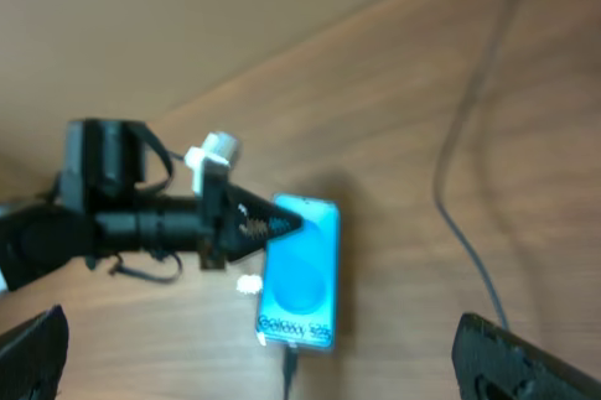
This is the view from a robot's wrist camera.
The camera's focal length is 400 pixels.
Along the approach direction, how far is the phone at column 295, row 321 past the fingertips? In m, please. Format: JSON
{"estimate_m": 0.20}

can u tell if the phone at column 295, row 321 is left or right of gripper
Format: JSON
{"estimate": "right"}

